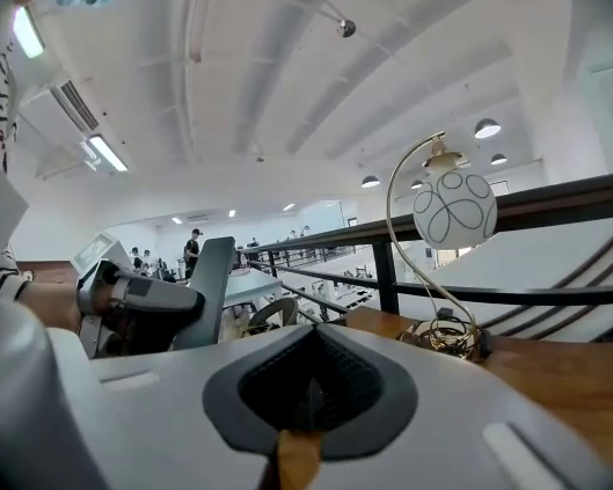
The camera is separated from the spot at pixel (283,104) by 3.0 m.
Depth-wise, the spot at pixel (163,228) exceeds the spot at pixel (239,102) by 2.4 m.
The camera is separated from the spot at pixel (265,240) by 5.6 m.
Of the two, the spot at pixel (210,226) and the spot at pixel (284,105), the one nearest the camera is the spot at pixel (284,105).
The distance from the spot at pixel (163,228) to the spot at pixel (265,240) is 3.6 m.
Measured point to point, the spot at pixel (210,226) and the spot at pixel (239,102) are 3.6 m apart.
